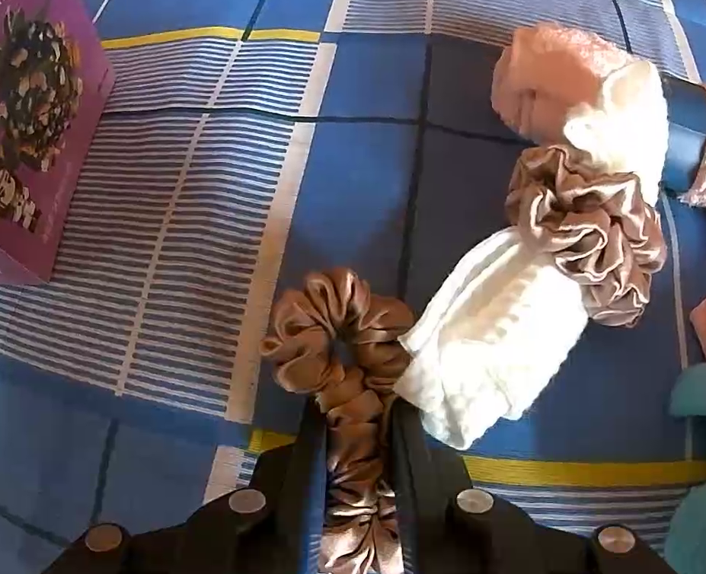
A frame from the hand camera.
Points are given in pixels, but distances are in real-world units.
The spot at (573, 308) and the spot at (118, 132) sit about 17.1 cm from each other.
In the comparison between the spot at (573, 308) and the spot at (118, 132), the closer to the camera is the spot at (573, 308).
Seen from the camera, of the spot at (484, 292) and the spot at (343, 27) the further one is the spot at (343, 27).
